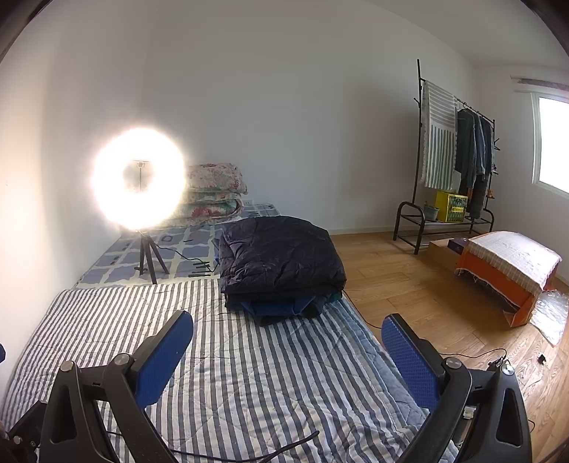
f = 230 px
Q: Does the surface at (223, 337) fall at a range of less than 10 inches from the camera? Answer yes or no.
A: No.
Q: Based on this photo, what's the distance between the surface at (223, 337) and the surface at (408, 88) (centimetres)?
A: approx 245 centimetres
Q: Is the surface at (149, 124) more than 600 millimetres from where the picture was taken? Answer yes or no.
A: Yes.
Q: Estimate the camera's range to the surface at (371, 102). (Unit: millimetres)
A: Close to 1698 millimetres.
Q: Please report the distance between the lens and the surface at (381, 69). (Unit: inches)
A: Approximately 62 inches.
